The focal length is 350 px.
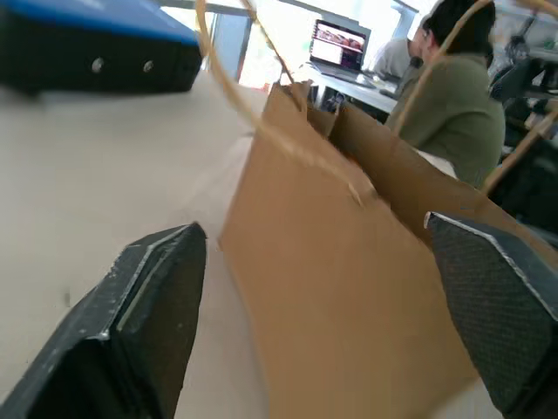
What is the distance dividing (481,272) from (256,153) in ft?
0.641

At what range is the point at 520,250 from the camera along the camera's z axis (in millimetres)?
69

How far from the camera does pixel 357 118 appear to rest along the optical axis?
0.246 m

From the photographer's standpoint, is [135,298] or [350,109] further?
[350,109]

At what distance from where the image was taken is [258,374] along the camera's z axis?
22.2 cm

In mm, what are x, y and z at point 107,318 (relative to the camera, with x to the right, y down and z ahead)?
(-28, 17, 56)

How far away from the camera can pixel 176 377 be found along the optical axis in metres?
0.071

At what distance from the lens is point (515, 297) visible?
6.4 centimetres

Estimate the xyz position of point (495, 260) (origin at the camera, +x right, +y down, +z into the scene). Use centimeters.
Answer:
(4.4, 1.0, 7.0)

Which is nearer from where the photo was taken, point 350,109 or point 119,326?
point 119,326

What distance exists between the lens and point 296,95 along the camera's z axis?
21.9 cm

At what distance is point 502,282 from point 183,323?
0.066 meters

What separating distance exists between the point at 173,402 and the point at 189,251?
32mm

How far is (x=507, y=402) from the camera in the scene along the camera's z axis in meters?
0.065

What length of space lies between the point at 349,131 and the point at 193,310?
0.641 feet

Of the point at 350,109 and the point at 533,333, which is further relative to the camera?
the point at 350,109

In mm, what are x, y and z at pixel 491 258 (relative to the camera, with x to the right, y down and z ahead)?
(44, 10, 71)

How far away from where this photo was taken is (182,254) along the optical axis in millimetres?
76

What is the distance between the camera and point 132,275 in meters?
0.065

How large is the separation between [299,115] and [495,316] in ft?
0.493

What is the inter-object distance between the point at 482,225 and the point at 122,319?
7.7 centimetres
